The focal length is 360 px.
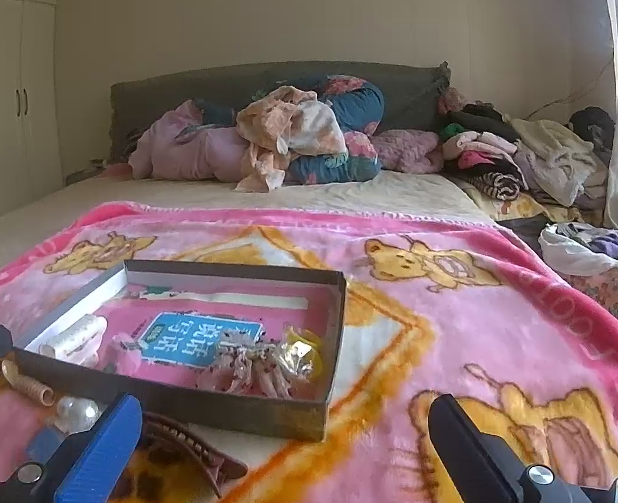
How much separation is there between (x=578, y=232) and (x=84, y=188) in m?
2.255

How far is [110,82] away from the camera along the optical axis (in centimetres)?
223.4

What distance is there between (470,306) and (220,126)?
127.3 centimetres

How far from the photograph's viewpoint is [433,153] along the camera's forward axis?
1.684 metres

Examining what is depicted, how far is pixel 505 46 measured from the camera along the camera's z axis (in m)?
1.854

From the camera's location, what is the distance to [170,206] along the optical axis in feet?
3.330

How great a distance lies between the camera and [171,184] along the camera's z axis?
4.541ft

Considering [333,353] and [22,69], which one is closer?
[333,353]

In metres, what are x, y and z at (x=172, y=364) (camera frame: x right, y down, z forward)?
(-0.125, 0.101, 0.304)

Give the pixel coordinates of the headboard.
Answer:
(272, 76)

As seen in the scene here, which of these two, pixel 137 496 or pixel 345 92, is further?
pixel 345 92

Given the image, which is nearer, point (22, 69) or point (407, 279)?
point (407, 279)

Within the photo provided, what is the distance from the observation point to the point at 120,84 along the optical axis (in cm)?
212.1

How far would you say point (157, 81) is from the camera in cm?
207.9

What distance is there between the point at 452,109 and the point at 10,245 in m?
2.050

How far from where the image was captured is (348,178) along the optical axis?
1291 mm

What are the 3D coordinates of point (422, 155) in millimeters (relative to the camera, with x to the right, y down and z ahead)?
(539, -466, 1632)

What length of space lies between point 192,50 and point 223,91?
0.509 m
